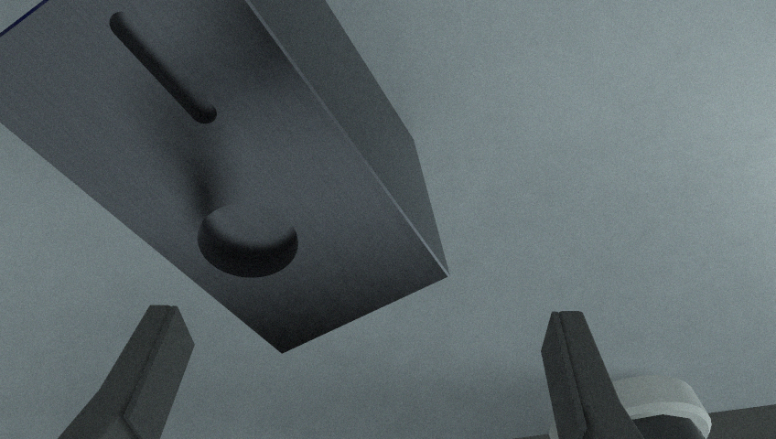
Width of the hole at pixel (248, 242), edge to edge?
~2.3 cm

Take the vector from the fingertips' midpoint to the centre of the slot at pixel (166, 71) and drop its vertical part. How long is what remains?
~5.5 cm

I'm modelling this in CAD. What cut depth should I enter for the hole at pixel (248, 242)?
~0.6 cm

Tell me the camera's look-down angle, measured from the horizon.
~51 degrees

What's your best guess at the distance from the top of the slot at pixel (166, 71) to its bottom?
~0.3 cm

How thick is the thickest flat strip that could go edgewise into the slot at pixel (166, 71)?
~0.5 cm

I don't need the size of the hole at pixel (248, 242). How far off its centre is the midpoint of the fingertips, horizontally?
~2.5 cm

